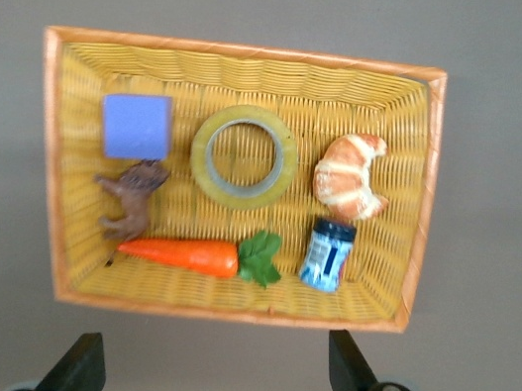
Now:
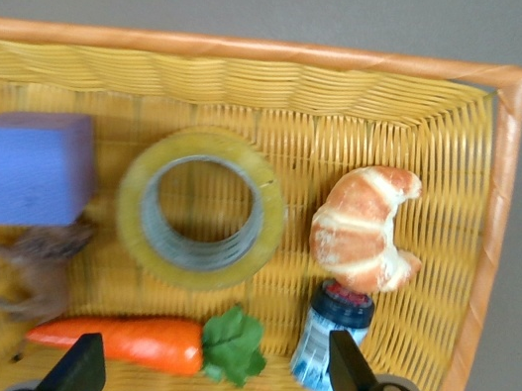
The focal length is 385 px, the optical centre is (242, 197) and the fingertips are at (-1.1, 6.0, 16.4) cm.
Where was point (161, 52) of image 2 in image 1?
[226, 55]
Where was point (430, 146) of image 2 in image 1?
[392, 121]
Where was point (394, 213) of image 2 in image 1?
[369, 164]
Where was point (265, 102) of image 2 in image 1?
[285, 90]
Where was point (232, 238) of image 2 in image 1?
[260, 181]
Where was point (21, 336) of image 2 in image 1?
[114, 247]
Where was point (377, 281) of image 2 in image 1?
[357, 208]
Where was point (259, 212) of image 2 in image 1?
[280, 157]
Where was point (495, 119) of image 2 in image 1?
[429, 102]
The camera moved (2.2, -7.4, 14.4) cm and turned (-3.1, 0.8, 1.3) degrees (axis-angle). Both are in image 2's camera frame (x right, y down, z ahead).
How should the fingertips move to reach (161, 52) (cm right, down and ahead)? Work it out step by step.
In image 1: (226, 55)
Lens distortion: small
Without the rotation = (226, 55) rotated by (3.1, -0.8, -1.3) degrees = (217, 31)
Parallax in x = 217 - 161 = 56 px
Pixels from centre = 217 - 242 = -25 px
Depth = (focal length * move right - pixels from centre * move ahead) / parallax = (385 * 2.2 - (-25) * 14.4) / 56 = (847 - (-360)) / 56 = 1207 / 56 = 21.6 cm
Right of the camera = (x - centre x) * depth / focal length = (161 - 242) * 21.6 / 385 = -4.5 cm
Down from the camera = (y - centre y) * depth / focal length = (52 - 197) * 21.6 / 385 = -8.1 cm
Offset = (right, down, depth) - fingertips = (-4.5, -8.1, 21.6) - (-1.1, 6.0, 16.4) = (-3.4, -14.1, 5.2) cm
Between the fingers? no
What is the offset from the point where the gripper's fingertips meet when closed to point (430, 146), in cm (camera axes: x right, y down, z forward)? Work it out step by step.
In image 1: (392, 121)
Lens distortion: small
Without the rotation = (392, 121) rotated by (3.1, -0.8, -1.3) degrees = (386, 96)
Parallax in y = 96 - 146 = -50 px
Pixels from centre = 96 - 197 = -101 px
Depth = (focal length * move down - pixels from centre * move ahead) / parallax = (385 * (-7.4) - (-101) * 14.4) / (-50) = (-2849 - (-1454.4)) / (-50) = -1394.6 / (-50) = 27.9 cm
Right of the camera = (x - centre x) * depth / focal length = (430 - 242) * 27.9 / 385 = 13.6 cm
Down from the camera = (y - centre y) * depth / focal length = (146 - 197) * 27.9 / 385 = -3.7 cm
Offset = (right, down, depth) - fingertips = (13.6, -3.7, 27.9) - (-1.1, 6.0, 16.4) = (14.7, -9.7, 11.5) cm
Between the fingers? no
